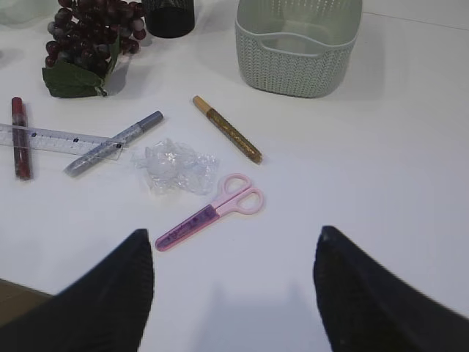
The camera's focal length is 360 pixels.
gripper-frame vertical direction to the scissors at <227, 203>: Down.
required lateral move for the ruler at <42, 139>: Left.
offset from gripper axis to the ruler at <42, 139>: Left: 21 centimeters; down: 7 centimeters.
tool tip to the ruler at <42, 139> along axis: 29 centimeters.
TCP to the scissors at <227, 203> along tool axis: 23 centimeters.
